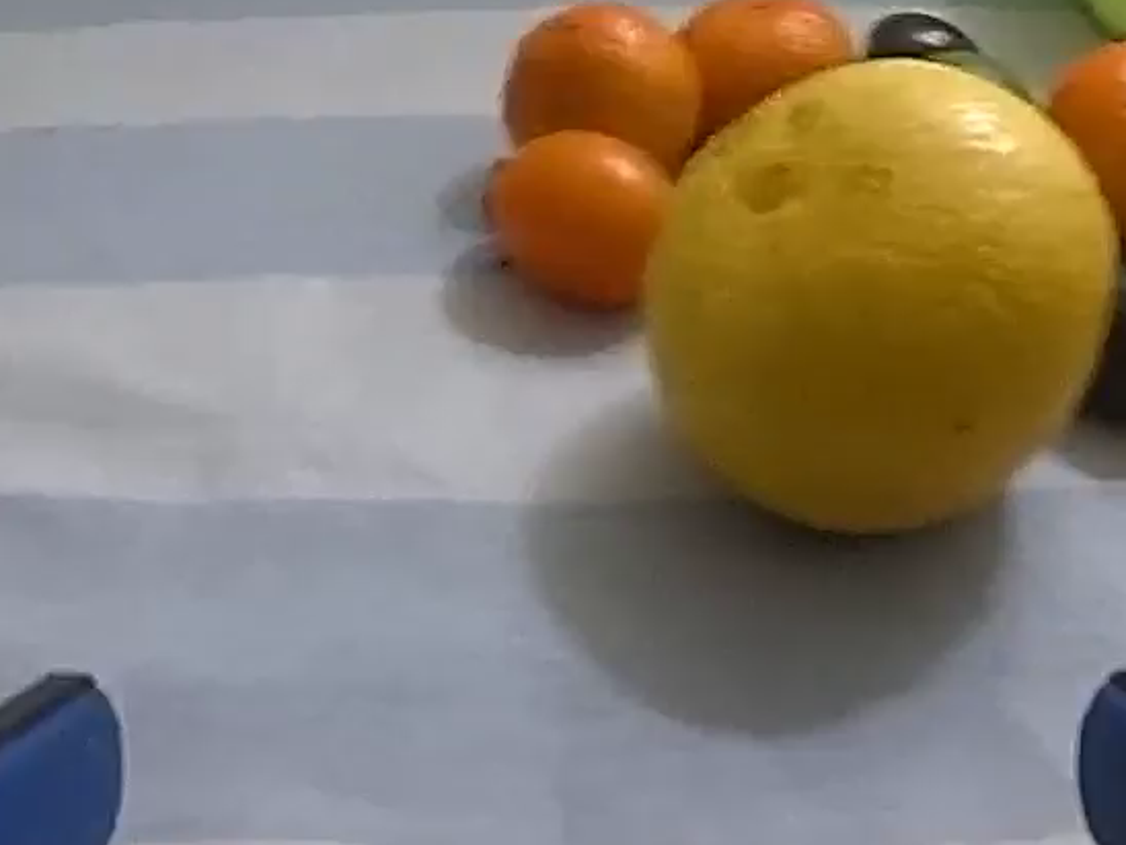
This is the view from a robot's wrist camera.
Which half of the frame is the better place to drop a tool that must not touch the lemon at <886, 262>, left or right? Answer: left
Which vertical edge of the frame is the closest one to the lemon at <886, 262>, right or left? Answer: right
